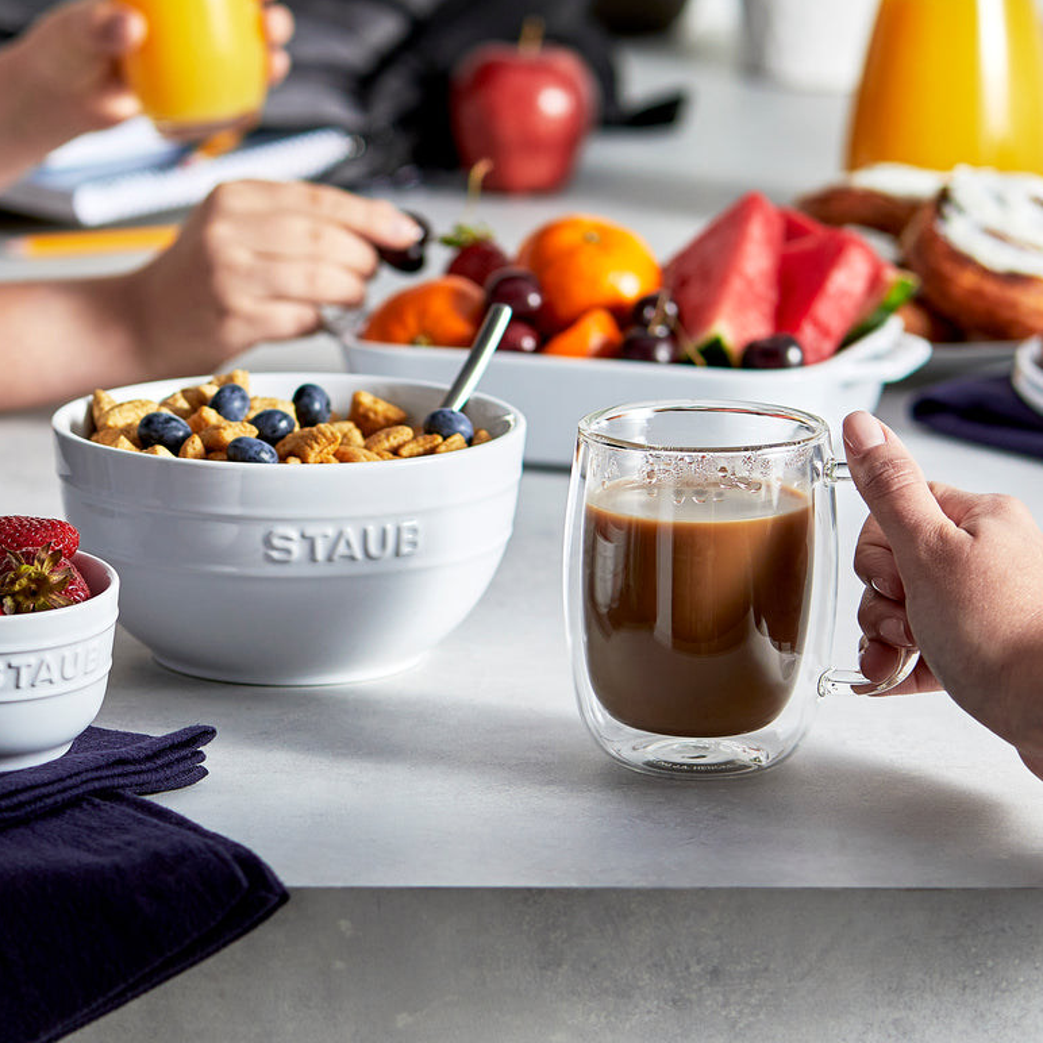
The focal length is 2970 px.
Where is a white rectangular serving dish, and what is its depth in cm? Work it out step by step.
Position in the image: (645, 381)
Edges: (350, 368), (927, 355)
Size in pixels = √((927 - 350)² + (368 - 355)²) = 577 px
Actual size ≈ 23.7 cm
Depth = focal length · actual size / size in pixels = 2970 · 23.7 / 577 = 122.0 cm
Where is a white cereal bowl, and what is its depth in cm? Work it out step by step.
Position in the image: (297, 542)
Edges: (85, 546), (510, 534)
Size in pixels = √((510 - 85)² + (546 - 534)²) = 425 px
Actual size ≈ 14.3 cm
Depth = focal length · actual size / size in pixels = 2970 · 14.3 / 425 = 99.9 cm
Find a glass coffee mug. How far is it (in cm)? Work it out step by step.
Position in the image: (704, 582)
Edges: (701, 403), (709, 776)
Size in pixels = √((709 - 701)² + (776 - 403)²) = 373 px
Actual size ≈ 12.2 cm
Depth = focal length · actual size / size in pixels = 2970 · 12.2 / 373 = 97.1 cm
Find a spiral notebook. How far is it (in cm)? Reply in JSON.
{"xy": [88, 160], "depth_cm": 165.5}
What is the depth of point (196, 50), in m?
1.52
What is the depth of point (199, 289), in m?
1.25
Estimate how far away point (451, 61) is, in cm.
185.6
